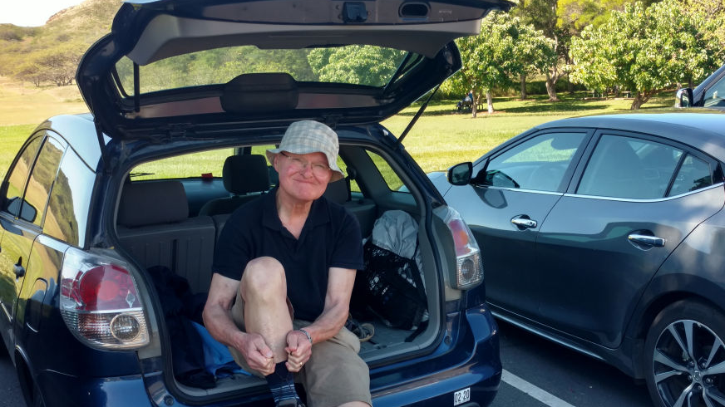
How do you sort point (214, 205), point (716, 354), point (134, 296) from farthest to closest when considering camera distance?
point (214, 205)
point (716, 354)
point (134, 296)

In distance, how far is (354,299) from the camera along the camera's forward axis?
12.3 feet

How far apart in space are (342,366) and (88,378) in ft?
2.86

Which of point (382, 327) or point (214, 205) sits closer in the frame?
point (382, 327)

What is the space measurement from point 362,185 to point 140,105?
165cm

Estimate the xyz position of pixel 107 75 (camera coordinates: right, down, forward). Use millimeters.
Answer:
(-934, -471, 2884)

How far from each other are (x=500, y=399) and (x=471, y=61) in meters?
40.9

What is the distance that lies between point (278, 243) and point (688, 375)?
205 centimetres

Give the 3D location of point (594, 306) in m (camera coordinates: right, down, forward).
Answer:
(1.26, 0.56, 4.04)

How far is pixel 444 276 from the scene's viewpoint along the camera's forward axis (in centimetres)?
332

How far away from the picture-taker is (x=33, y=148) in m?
4.25

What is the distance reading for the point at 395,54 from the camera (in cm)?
348

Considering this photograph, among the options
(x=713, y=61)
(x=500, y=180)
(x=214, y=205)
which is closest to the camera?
(x=214, y=205)

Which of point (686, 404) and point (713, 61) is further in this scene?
point (713, 61)

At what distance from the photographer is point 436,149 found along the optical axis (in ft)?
67.1

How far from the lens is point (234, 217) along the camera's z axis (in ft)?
10.2

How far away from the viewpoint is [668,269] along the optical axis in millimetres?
3556

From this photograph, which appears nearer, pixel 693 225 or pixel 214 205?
pixel 693 225

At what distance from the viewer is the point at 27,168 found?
422 cm

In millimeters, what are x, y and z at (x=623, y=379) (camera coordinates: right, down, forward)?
(1556, 1046, 4412)

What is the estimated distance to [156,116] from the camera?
324 centimetres

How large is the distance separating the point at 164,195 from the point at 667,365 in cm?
262

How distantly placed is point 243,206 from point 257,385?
0.73 metres
